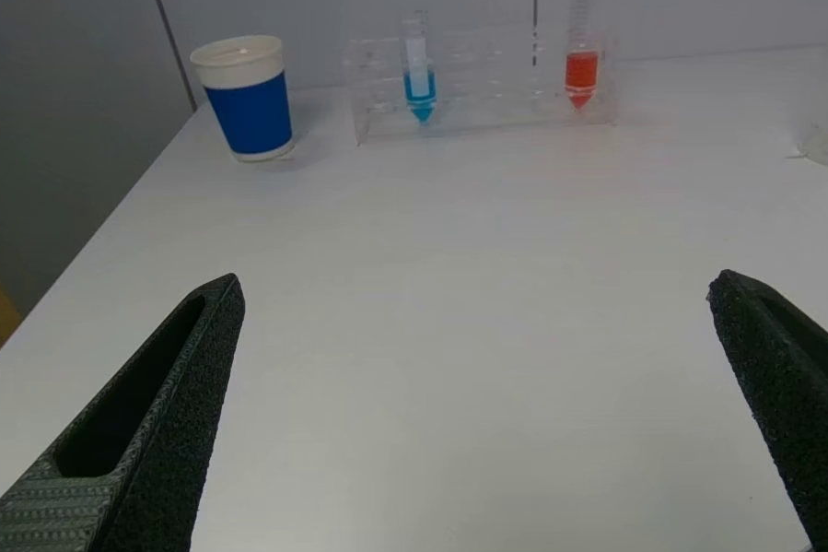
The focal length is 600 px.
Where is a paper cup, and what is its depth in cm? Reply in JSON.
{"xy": [236, 62], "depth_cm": 48.2}
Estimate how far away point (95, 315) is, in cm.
38.2
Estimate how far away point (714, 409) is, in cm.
28.2
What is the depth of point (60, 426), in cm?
31.0
